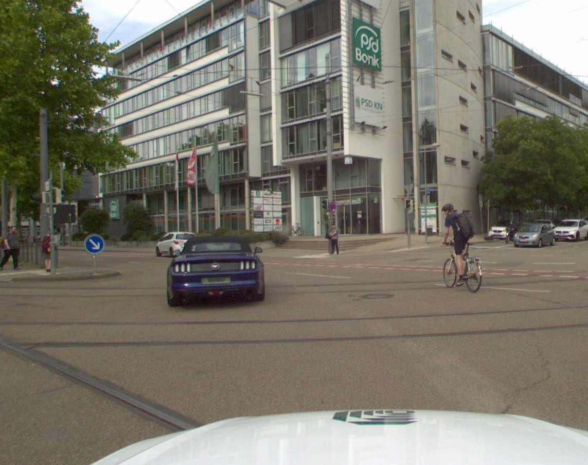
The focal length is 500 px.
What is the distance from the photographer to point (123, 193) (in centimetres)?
7125

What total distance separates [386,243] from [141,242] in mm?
25474

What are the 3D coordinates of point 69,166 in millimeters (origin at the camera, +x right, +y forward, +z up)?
(-11173, 27503, 3386)

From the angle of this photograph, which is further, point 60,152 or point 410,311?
point 60,152

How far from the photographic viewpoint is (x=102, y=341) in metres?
7.41

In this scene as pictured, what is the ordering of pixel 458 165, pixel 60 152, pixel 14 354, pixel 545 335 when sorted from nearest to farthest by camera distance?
pixel 545 335 → pixel 14 354 → pixel 60 152 → pixel 458 165

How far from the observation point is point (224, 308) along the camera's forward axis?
9.70 metres

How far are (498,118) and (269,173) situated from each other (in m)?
23.8

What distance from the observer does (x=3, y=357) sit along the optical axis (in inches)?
270

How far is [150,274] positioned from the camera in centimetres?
1851

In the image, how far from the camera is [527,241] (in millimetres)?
29261

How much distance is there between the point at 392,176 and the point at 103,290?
3199cm

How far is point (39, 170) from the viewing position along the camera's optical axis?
27.6 m

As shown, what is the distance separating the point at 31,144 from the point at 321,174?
1024 inches

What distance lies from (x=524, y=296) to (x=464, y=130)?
40905 millimetres

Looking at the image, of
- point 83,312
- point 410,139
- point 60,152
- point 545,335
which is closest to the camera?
point 545,335

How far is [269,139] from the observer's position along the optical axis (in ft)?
166

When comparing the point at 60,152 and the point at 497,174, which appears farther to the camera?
the point at 497,174

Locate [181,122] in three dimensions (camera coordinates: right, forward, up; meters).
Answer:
(-12.49, 59.93, 12.53)

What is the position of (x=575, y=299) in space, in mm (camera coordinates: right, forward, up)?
(5276, 8676, -1250)

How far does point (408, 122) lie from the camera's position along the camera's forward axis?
4325cm

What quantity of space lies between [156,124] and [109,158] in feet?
133
